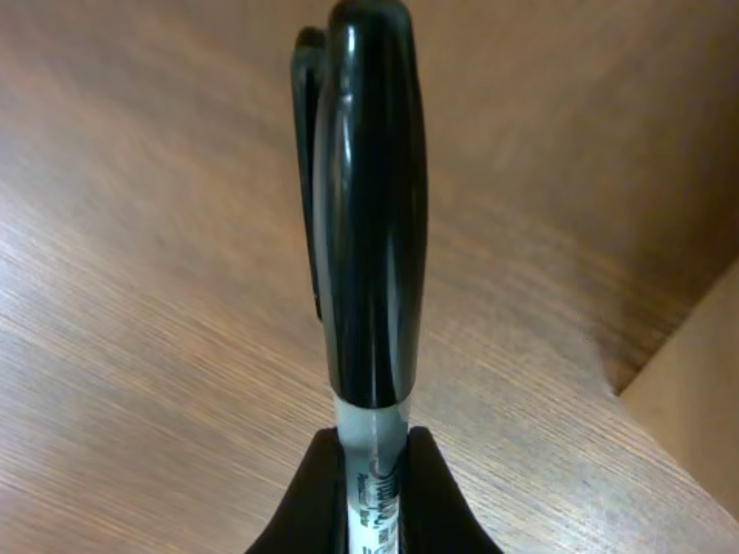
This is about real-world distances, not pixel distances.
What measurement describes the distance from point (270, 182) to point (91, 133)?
6.6 cm

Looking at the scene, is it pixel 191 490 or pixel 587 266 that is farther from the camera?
pixel 191 490

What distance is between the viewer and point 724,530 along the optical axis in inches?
8.39

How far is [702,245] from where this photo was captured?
0.185m

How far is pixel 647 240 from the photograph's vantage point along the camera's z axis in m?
0.185

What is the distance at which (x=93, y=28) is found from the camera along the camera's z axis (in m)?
0.173

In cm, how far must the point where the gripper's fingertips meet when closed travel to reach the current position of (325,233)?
5.5

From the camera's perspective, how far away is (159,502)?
0.710ft

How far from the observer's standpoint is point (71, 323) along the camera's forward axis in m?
0.198

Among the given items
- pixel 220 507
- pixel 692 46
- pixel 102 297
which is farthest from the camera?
pixel 220 507

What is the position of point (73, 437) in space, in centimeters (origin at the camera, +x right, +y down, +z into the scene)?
(-12.4, 6.7, 21.0)

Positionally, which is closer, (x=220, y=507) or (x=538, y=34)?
(x=538, y=34)

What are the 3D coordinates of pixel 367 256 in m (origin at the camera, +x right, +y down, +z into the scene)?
(0.000, -0.002, 0.056)

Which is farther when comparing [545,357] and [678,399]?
[545,357]

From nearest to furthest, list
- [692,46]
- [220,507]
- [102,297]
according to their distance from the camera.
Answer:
[692,46] → [102,297] → [220,507]

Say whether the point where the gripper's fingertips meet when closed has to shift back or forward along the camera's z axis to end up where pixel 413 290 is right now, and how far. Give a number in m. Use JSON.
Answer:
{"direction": "back", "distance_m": 0.036}

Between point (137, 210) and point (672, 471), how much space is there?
241 millimetres

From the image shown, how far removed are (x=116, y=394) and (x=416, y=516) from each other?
18.0 cm

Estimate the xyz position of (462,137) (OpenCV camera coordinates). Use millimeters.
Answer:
(33, -50, 179)

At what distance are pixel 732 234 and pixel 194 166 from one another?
202mm

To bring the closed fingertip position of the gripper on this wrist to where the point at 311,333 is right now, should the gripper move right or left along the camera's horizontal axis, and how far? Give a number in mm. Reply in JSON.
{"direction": "left", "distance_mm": 24}

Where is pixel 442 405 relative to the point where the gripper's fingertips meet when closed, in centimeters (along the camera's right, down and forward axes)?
(2.8, 1.8, 10.8)

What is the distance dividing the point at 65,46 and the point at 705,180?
234 mm

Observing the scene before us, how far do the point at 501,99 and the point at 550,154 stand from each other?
2.7cm

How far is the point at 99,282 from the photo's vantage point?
0.194m

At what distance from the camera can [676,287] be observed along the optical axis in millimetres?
189

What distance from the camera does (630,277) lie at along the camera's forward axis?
0.619ft
